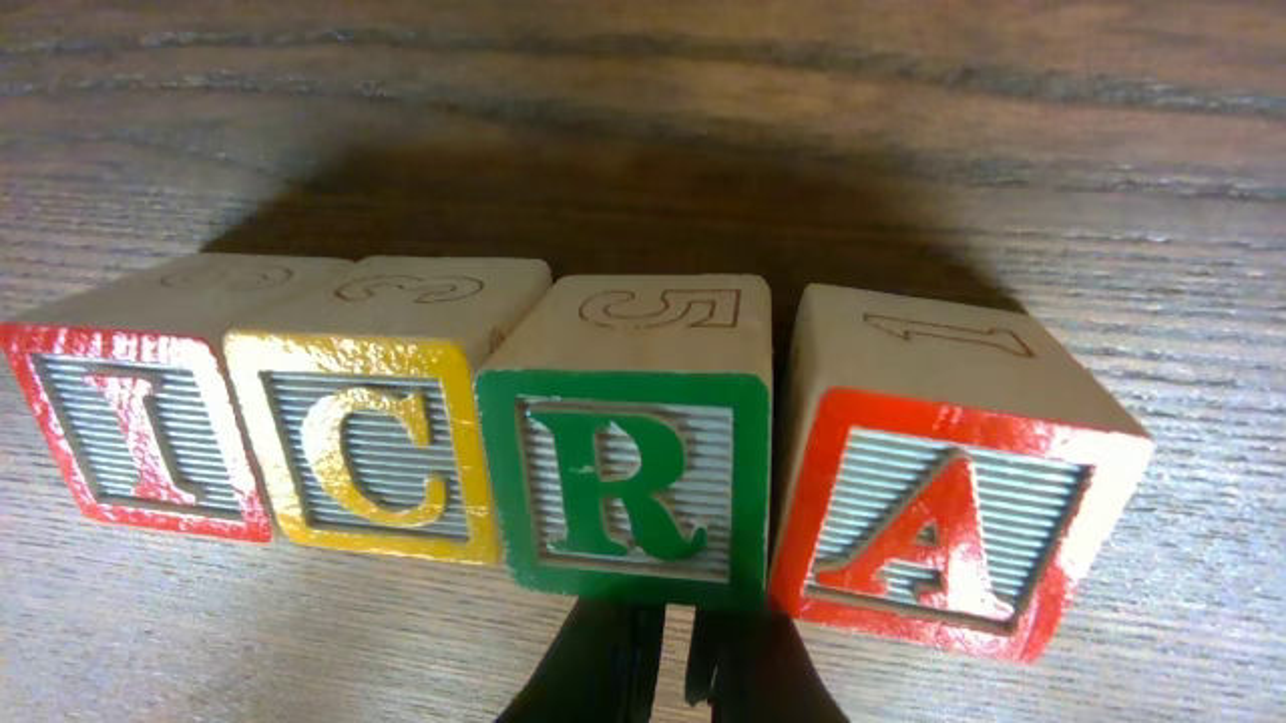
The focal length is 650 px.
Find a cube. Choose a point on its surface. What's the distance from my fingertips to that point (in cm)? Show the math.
Where the fingertips would meet: pixel (635, 598), depth ~ 9.5 cm
Cube: pixel (971, 452), depth ~ 6.2 cm
Forward = object depth - fingertip depth = 6.2 - 9.5 = -3.3 cm
Right of the fingertips ~ 3.2 cm
Down from the fingertips ~ -2.6 cm
Straight-line distance = sqrt(forward**2 + right**2 + down**2) = sqrt((-3.3)**2 + 3.2**2 + (-2.6)**2) = 5.3 cm
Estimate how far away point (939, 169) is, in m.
0.079
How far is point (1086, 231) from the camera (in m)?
0.079
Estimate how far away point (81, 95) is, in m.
0.095
